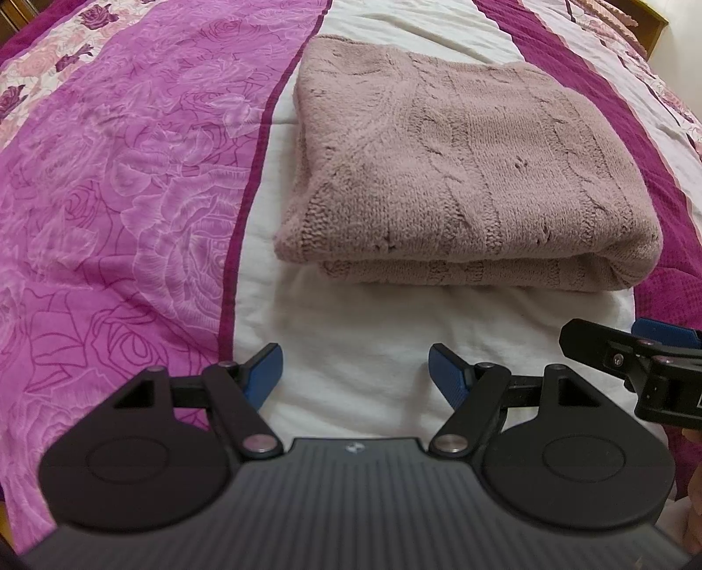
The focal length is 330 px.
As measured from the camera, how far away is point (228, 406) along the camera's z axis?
0.235 feet

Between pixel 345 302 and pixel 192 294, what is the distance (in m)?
0.085

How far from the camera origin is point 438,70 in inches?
7.89

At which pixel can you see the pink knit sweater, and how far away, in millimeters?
(473, 184), 137 millimeters

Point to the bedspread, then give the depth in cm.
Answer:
(359, 351), 16.2 cm

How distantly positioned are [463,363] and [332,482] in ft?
0.233

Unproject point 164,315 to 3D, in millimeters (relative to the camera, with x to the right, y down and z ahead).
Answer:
(-106, 25, 157)

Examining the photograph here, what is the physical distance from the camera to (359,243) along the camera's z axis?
4.92 inches

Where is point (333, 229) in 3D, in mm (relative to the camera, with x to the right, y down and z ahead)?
(-8, -15, 121)

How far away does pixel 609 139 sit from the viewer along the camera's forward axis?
5.67 inches

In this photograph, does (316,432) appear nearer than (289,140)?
Yes

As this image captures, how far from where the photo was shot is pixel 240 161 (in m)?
0.206

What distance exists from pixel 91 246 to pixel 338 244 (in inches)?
6.76

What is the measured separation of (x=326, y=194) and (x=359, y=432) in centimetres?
11.2

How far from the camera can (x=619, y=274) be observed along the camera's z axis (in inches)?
5.80

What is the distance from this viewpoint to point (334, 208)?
0.121 meters

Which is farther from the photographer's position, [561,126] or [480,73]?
[480,73]

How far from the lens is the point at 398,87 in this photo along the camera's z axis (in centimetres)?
17.2

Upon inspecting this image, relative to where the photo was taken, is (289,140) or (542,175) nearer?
(542,175)
